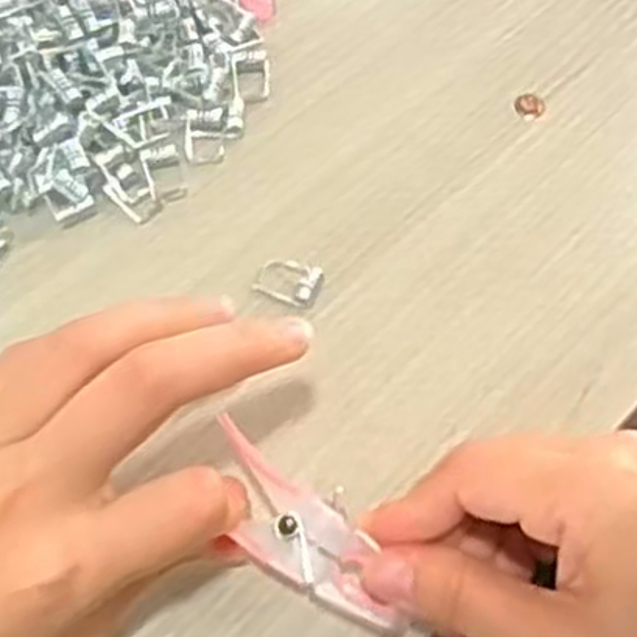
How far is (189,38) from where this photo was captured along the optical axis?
1.354 feet

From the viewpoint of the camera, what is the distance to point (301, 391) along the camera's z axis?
13.94 inches

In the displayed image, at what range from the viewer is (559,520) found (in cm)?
26.6

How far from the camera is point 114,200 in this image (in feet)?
1.256

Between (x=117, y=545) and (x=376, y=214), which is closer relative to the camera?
(x=117, y=545)

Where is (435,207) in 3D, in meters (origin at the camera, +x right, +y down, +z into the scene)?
(0.043, -0.041, 0.387)

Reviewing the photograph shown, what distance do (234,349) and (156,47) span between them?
0.178 meters

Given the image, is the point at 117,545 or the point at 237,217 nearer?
the point at 117,545

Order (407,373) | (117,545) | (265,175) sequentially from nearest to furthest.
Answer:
(117,545)
(407,373)
(265,175)

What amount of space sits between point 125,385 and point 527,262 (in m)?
0.172

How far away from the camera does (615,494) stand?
0.261 meters

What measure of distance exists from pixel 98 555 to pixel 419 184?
19.2 cm

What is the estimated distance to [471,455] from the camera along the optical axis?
0.283 metres

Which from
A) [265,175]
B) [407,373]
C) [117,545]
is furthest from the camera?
[265,175]

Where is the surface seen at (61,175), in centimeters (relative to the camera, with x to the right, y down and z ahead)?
(-9.0, -5.1, 37.5)

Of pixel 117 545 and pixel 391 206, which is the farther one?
pixel 391 206

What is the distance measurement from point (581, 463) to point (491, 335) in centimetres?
10.0

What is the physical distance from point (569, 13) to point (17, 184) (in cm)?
23.2

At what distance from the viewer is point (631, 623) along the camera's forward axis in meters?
0.256

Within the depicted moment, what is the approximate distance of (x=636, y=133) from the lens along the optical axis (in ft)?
1.309

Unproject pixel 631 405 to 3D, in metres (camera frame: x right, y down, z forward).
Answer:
(0.104, 0.029, 0.348)

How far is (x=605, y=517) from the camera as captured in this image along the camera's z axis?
10.22 inches

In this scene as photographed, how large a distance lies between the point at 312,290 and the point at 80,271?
0.081 metres
